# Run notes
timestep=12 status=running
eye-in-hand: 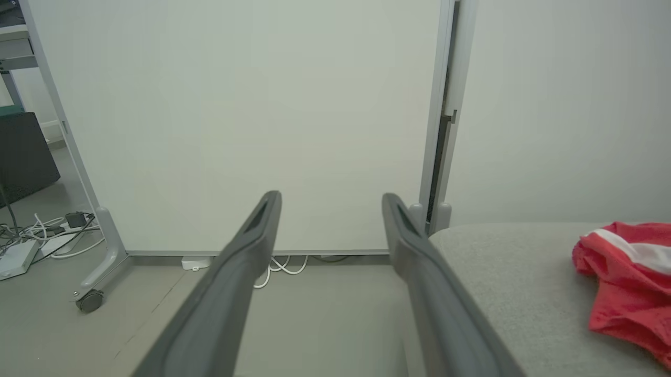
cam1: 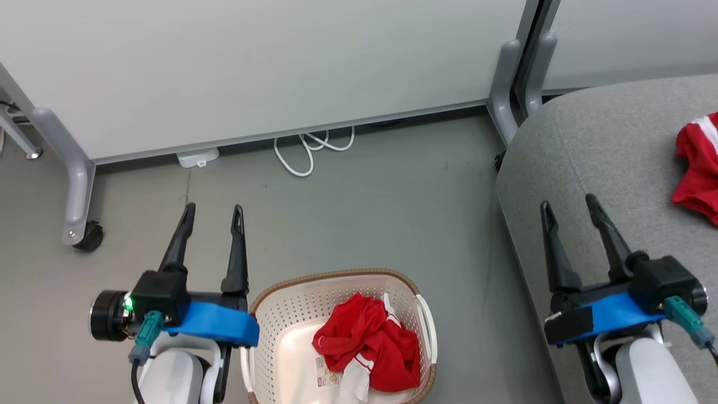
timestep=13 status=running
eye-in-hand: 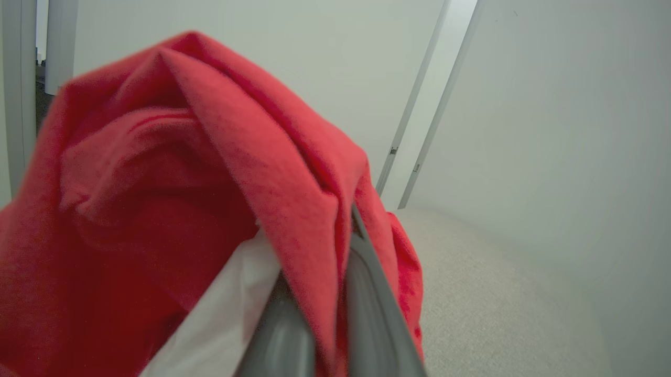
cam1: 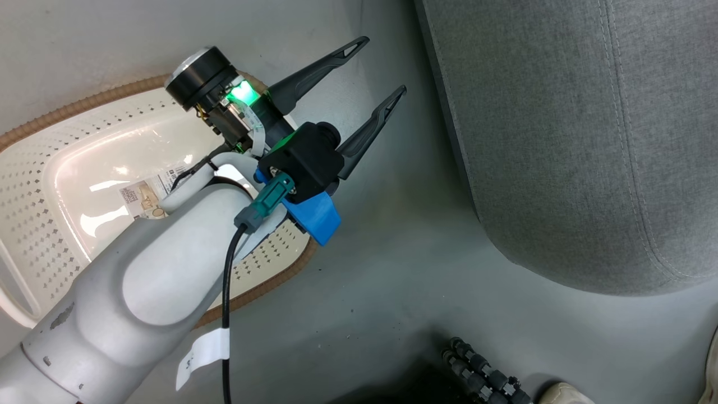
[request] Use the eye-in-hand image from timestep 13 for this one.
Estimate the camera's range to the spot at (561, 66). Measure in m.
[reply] 0.558
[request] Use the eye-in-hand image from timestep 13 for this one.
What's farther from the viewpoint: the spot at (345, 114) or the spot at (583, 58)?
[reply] spot at (345, 114)
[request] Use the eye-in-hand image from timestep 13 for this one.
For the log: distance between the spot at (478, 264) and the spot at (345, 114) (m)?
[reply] 0.531
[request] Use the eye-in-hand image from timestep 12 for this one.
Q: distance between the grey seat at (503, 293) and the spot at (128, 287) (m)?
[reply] 1.000
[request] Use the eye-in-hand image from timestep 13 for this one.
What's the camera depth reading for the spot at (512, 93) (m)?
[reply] 0.632
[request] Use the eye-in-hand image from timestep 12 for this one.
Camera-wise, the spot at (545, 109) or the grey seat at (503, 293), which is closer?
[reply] grey seat at (503, 293)
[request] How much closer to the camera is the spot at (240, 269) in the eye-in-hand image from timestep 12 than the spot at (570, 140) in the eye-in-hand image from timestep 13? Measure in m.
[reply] 0.487
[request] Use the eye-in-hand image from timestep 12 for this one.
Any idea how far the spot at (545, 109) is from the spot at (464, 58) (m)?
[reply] 0.249
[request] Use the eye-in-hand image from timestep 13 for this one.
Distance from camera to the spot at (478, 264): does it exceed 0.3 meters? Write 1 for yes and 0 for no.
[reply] 1
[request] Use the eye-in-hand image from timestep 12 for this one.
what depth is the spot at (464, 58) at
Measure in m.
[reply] 0.574
